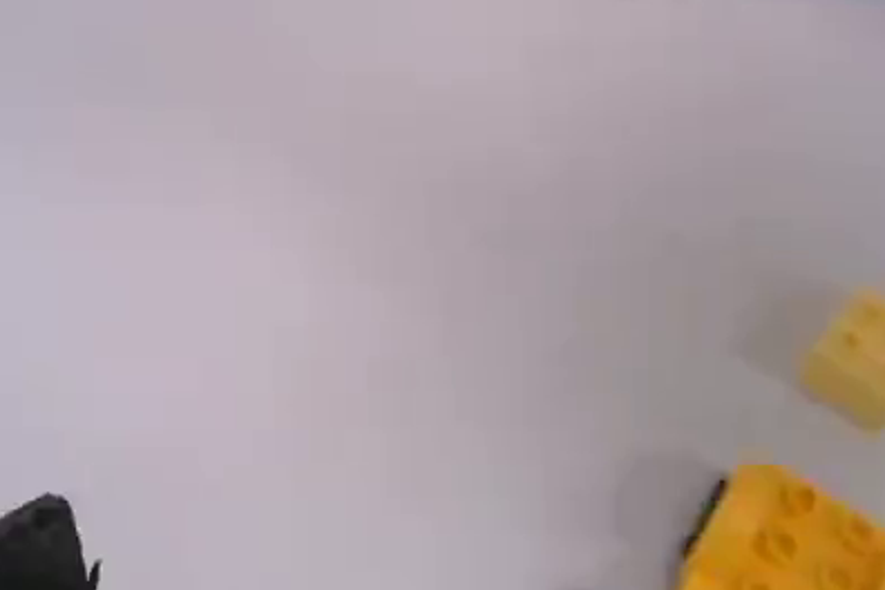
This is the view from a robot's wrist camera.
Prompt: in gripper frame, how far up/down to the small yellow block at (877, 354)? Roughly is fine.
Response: down by 9 centimetres

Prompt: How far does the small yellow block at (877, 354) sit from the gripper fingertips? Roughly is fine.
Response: 22 centimetres

